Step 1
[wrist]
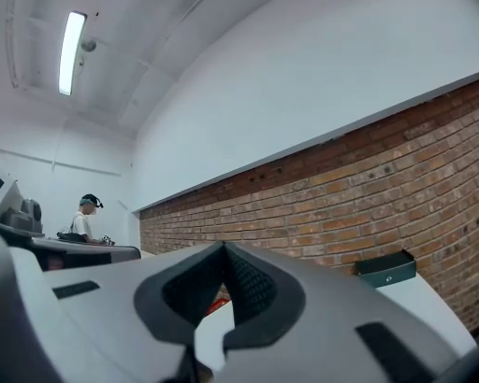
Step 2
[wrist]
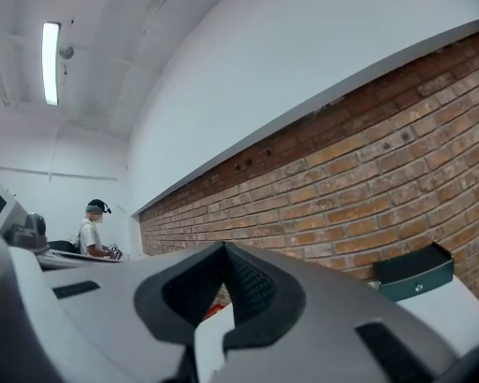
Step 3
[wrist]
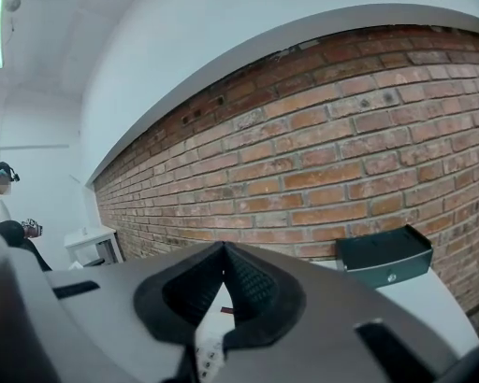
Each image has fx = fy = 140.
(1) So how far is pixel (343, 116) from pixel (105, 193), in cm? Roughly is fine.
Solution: About 216 cm.
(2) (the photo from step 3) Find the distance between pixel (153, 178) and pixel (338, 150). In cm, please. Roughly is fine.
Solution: About 88 cm.
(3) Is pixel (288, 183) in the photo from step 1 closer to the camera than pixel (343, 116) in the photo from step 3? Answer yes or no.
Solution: No.
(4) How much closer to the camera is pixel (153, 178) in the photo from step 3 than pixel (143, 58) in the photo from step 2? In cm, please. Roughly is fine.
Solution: 39 cm.
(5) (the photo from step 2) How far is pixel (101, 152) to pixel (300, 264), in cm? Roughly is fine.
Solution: About 355 cm.
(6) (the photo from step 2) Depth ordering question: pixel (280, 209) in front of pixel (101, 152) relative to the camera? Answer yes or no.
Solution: Yes.
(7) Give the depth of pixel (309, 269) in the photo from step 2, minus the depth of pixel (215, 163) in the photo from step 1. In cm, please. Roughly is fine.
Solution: -88 cm.
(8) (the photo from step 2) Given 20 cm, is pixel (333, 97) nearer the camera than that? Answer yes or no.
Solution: No.
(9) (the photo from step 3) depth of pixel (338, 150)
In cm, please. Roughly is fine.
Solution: About 36 cm.
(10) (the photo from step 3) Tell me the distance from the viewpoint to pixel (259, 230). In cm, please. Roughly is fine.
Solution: About 51 cm.
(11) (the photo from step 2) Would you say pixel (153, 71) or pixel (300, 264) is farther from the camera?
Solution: Pixel (153, 71).
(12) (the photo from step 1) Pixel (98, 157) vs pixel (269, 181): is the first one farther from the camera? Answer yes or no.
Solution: Yes.
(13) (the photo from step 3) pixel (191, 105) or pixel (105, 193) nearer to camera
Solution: Pixel (191, 105).
